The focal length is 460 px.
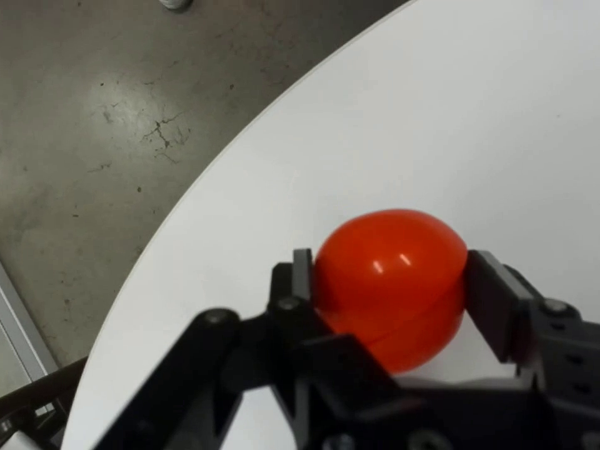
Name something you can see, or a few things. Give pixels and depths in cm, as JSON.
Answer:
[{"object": "red ball", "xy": [393, 281], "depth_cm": 15.0}]

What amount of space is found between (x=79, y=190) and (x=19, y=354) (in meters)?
0.53

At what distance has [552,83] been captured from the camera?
7.96 inches

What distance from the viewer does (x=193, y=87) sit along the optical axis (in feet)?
3.70

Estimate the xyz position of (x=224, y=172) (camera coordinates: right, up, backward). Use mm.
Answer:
(-44, 30, -266)

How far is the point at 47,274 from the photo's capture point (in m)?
1.34

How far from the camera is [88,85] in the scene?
48.85 inches

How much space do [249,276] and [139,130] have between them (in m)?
1.04

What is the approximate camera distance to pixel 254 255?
265mm

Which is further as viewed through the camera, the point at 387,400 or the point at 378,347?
the point at 378,347

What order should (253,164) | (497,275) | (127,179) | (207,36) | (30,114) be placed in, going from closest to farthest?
1. (497,275)
2. (253,164)
3. (207,36)
4. (127,179)
5. (30,114)

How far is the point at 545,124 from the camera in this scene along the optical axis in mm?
205

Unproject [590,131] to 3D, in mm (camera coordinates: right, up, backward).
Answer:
(126, 41, -198)

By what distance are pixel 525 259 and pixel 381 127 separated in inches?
3.67

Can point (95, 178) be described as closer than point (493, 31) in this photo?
No

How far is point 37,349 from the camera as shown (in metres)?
1.34

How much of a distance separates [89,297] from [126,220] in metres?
0.26

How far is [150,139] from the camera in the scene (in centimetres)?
118.2
